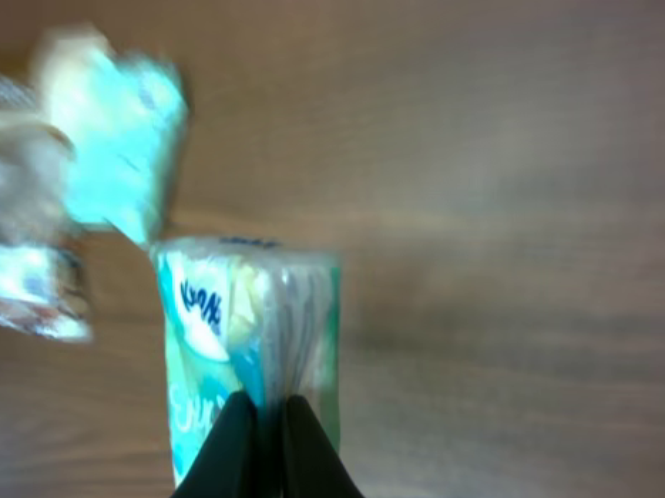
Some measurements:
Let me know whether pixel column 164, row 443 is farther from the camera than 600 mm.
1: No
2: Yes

1

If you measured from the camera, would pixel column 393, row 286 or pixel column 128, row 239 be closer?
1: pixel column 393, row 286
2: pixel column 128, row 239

1

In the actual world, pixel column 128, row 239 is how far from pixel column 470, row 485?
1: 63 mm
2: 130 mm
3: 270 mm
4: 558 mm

3

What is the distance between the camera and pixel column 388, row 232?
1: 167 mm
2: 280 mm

2

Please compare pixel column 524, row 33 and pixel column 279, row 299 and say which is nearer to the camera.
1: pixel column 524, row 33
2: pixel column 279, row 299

2

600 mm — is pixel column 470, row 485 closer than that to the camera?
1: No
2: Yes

2

